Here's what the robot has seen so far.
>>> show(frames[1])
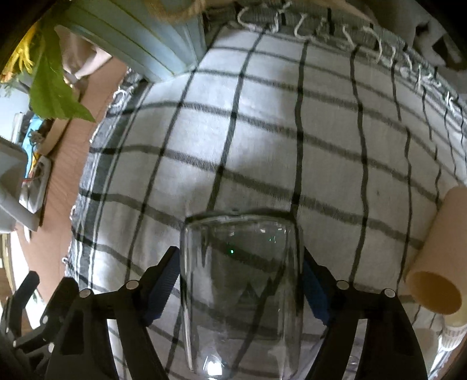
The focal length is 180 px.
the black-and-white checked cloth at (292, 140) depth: 131 millimetres
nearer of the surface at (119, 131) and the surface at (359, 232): The surface at (359, 232)
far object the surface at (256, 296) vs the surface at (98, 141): The surface at (98, 141)
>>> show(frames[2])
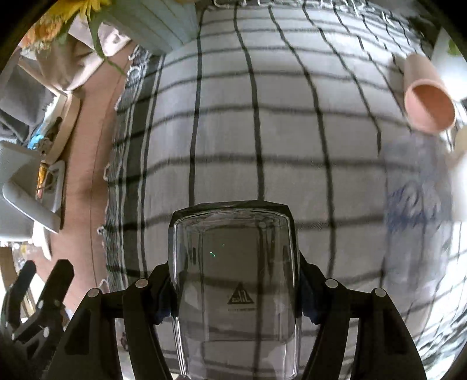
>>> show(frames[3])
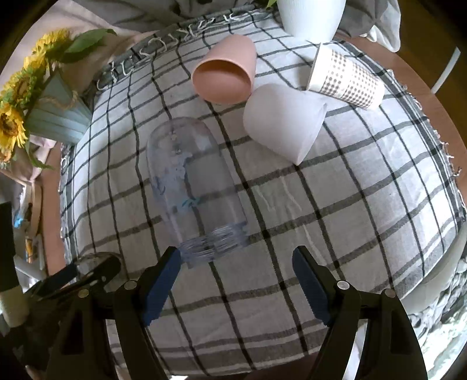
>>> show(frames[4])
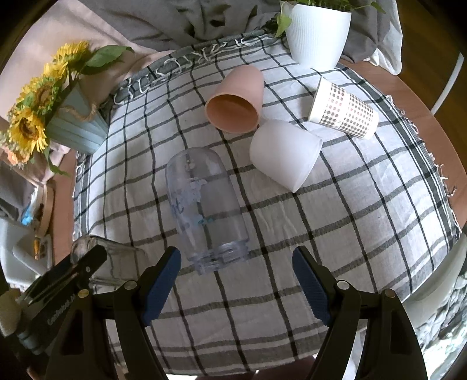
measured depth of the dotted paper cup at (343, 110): 173 millimetres
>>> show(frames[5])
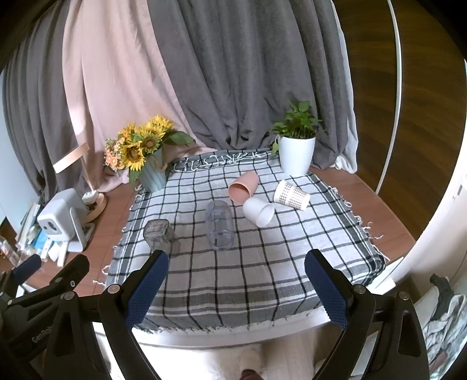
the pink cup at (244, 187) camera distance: 556 millimetres
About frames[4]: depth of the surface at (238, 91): 185 millimetres
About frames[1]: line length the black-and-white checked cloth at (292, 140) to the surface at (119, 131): 186 millimetres
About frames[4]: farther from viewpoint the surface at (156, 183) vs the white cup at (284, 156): The surface at (156, 183)
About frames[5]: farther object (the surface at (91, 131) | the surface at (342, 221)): The surface at (91, 131)
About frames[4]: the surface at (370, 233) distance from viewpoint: 169 millimetres
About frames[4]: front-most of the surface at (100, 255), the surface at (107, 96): The surface at (100, 255)
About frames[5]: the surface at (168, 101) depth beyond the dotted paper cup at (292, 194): 118 millimetres
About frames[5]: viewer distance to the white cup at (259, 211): 429 millimetres
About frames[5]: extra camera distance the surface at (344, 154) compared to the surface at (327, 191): 100 millimetres
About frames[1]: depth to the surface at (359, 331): 95 millimetres
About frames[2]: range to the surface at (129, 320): 47 millimetres
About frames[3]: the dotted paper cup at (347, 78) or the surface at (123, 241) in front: The dotted paper cup at (347, 78)
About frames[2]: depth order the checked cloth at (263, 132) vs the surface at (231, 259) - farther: The checked cloth at (263, 132)
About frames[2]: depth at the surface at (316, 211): 135 millimetres
